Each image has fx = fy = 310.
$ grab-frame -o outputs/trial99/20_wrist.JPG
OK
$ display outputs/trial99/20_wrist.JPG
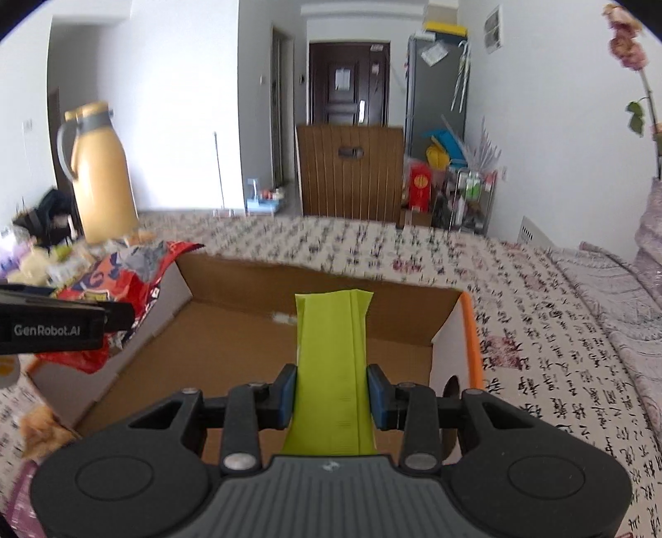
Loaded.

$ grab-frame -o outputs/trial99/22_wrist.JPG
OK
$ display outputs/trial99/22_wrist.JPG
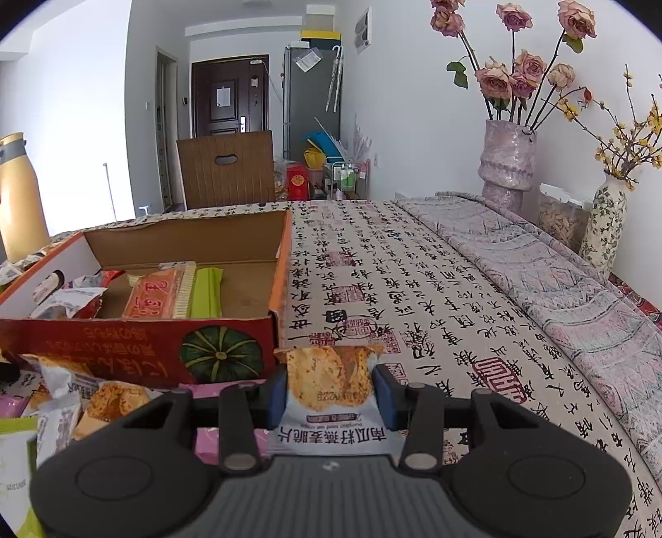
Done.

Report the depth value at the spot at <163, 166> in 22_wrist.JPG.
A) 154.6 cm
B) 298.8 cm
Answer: B
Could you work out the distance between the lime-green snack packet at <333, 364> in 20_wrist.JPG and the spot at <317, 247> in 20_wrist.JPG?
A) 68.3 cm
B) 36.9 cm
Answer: B
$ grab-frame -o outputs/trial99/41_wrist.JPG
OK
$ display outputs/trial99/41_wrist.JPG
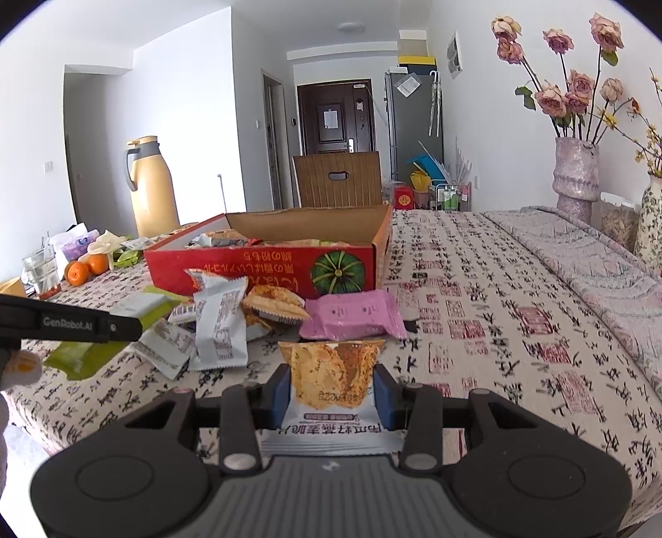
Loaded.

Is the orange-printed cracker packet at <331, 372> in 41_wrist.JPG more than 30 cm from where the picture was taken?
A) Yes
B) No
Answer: B
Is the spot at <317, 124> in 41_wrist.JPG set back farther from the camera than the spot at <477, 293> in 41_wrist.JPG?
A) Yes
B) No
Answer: A
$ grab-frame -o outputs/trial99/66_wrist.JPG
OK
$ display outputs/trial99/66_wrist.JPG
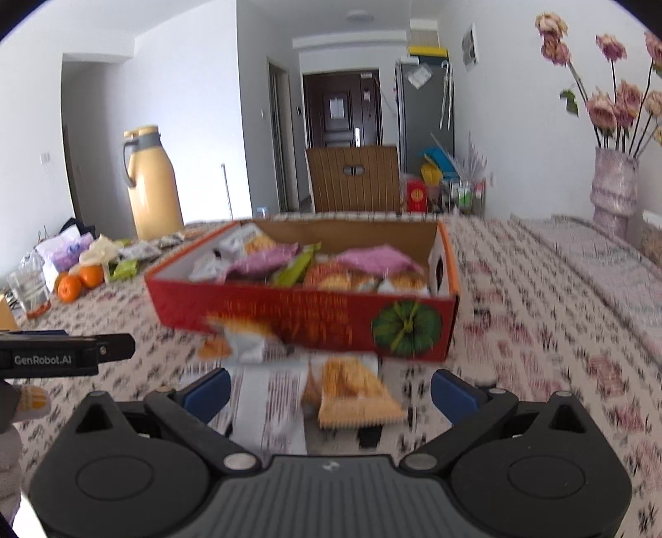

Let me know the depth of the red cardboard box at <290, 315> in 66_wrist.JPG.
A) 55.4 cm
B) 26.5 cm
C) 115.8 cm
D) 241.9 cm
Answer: B
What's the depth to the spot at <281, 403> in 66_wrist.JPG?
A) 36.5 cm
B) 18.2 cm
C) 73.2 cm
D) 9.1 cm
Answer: B
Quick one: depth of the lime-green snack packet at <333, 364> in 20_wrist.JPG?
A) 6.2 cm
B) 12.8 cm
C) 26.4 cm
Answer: B
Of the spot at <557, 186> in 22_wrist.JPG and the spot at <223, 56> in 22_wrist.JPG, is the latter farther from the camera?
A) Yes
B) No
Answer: A
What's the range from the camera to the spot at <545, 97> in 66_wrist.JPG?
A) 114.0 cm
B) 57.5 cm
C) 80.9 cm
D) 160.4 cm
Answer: C
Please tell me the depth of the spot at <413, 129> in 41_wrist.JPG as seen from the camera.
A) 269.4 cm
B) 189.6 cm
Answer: A
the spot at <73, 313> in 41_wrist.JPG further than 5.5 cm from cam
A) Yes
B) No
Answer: A
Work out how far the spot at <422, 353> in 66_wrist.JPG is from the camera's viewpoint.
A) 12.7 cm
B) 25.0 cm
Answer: B
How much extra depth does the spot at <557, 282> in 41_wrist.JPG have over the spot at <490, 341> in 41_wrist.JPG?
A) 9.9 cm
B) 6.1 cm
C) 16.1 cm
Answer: A
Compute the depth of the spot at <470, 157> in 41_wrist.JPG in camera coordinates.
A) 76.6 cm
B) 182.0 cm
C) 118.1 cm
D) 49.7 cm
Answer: B
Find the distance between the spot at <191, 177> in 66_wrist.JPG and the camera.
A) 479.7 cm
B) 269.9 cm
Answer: B
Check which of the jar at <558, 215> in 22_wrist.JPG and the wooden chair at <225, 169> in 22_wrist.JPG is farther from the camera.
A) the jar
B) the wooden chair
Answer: B
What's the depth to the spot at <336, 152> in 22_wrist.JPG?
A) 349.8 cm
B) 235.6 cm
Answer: B
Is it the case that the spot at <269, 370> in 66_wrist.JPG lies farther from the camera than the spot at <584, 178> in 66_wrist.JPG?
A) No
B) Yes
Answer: A
